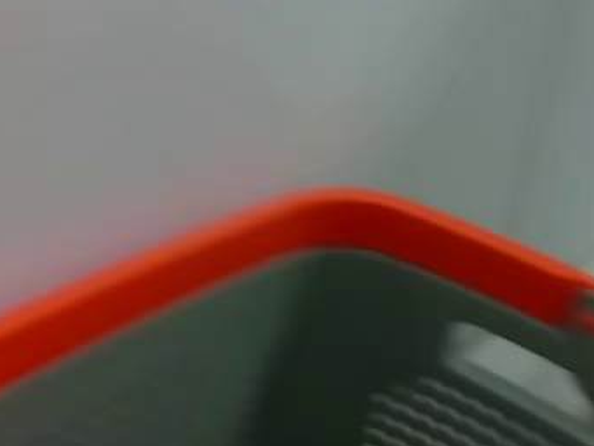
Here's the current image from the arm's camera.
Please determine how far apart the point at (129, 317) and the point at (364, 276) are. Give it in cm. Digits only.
10.2

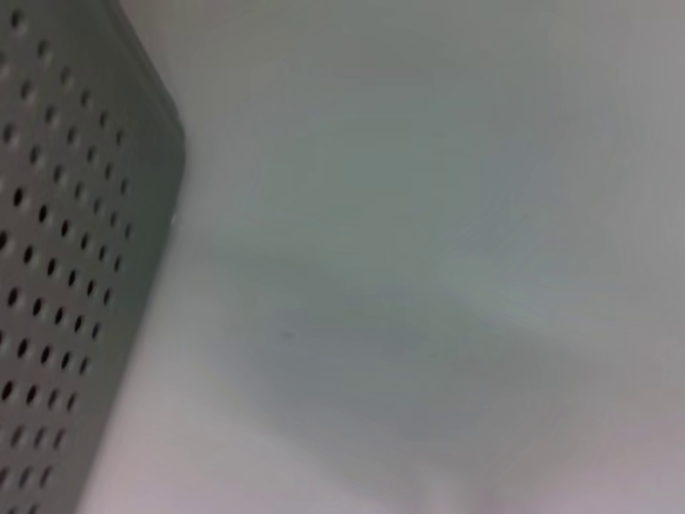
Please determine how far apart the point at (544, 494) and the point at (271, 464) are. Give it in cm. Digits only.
8.4

